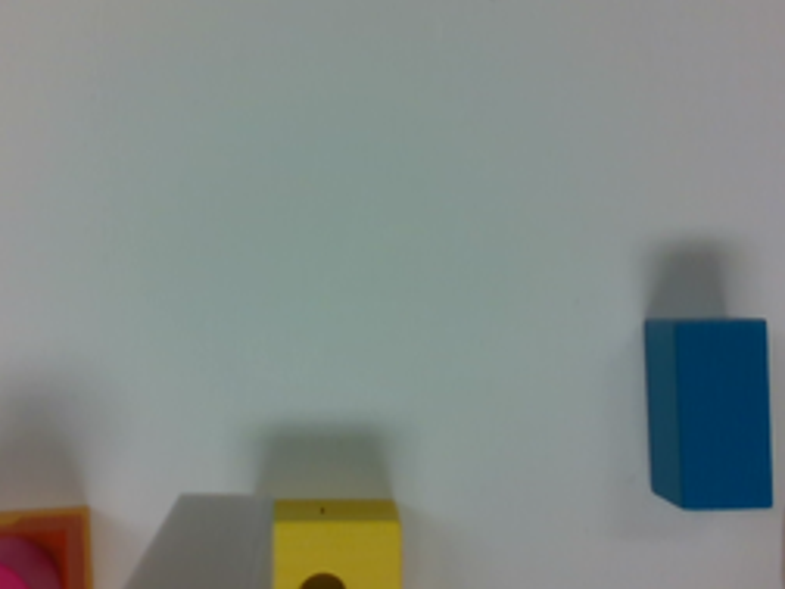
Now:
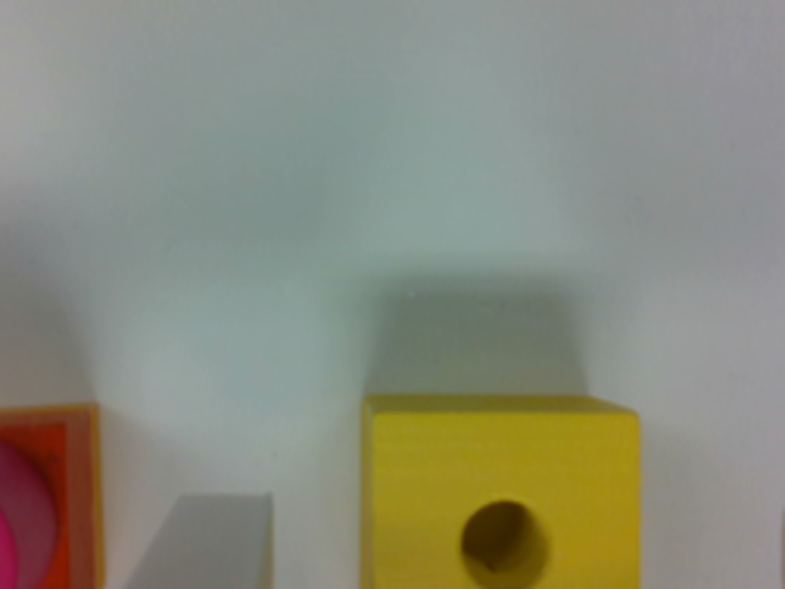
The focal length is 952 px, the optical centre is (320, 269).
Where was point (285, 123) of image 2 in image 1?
[201, 330]
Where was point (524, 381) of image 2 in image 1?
[353, 490]
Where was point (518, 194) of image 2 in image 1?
[347, 373]
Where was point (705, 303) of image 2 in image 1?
[464, 441]
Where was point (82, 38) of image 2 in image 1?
[75, 280]
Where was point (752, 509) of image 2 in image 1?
[495, 569]
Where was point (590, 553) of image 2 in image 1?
out of view
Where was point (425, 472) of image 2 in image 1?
[275, 557]
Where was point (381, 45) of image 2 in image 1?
[261, 281]
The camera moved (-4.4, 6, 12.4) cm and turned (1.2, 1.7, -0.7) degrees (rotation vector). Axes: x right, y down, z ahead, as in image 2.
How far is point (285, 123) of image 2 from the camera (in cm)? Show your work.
Match in image 1: (201, 330)
Lens distortion: small
With the camera's turn undone = (201, 330) rotated by (-1.2, -1.7, 0.7) degrees = (171, 349)
Shift in y = 349 - 123 = 226 px
Pixels from centre = 349 - 269 = 80 px
Depth = (focal length * move down - pixels from centre * move ahead) / shift = (952 * 6 - 80 * 12.4) / 226 = (5712 - 992) / 226 = 4720 / 226 = 20.9 cm
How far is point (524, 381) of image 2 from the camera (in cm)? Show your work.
Match in image 1: (353, 490)
Lens distortion: small
With the camera's turn undone = (353, 490) rotated by (-1.2, -1.7, 0.7) degrees = (322, 511)
Shift in x = 322 - 524 = -202 px
Pixels from centre = 322 - 320 = 2 px
Depth = (focal length * move right - pixels from centre * move ahead) / shift = (952 * (-4.4) - 2 * 12.4) / (-202) = (-4188.8 - 24.8) / (-202) = -4213.6 / (-202) = 20.9 cm
